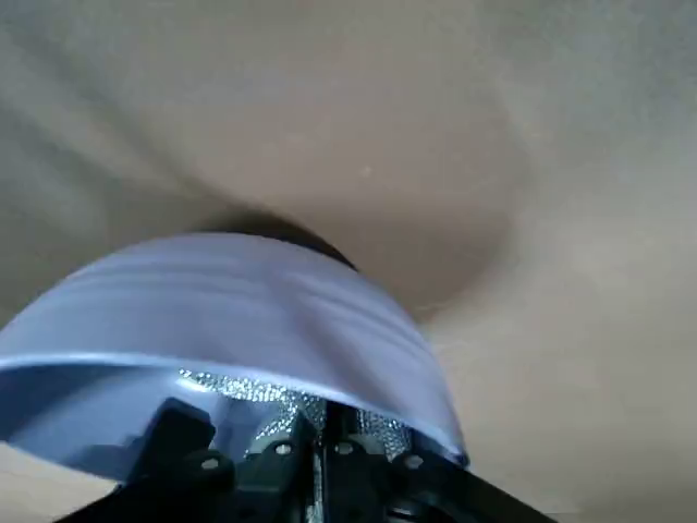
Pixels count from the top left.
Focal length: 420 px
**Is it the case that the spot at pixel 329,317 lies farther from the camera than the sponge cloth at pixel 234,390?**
no

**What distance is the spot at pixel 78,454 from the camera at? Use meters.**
about 0.151 meters

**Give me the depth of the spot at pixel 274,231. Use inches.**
about 5.1 inches

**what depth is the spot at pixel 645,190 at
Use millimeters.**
about 108 millimeters

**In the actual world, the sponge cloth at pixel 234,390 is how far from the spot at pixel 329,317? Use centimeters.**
about 6.8 centimeters

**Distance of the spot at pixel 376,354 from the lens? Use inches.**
about 3.9 inches

